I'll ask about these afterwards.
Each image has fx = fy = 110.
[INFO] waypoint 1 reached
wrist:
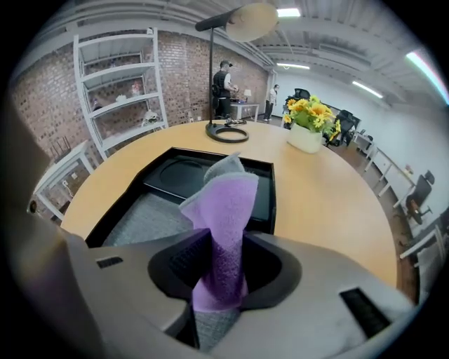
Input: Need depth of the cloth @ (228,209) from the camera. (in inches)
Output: 3.3 inches.
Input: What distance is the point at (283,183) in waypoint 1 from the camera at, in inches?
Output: 8.0 inches.
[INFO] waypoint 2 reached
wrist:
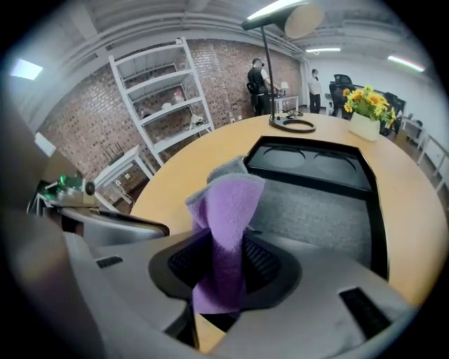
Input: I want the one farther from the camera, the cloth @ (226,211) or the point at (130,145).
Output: The point at (130,145).
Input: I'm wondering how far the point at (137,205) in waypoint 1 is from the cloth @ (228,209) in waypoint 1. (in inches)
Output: 6.5 inches.
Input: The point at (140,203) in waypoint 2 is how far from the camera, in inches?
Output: 9.2 inches.
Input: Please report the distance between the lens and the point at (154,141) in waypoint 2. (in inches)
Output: 66.4 inches.
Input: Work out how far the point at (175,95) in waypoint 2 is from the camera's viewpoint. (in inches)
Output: 49.6 inches.
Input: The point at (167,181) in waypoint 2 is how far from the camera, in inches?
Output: 10.9 inches.
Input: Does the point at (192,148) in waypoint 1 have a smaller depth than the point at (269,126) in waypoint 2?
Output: Yep.
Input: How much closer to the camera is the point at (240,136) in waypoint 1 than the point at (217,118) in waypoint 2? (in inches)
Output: 71.3 inches.
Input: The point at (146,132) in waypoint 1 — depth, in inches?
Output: 64.4 inches.
